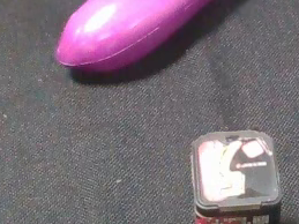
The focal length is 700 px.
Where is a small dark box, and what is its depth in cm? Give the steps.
Location: (238, 204)
Edges: (194, 206), (281, 201)
Size in pixels = √((281 - 194)² + (206 - 201)²) = 87 px
Real size ≈ 4.2 cm
Depth = focal length · real size / size in pixels = 700 · 4.2 / 87 = 33.8 cm
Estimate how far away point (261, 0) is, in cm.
51.6
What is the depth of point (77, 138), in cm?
44.9
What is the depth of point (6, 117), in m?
0.458
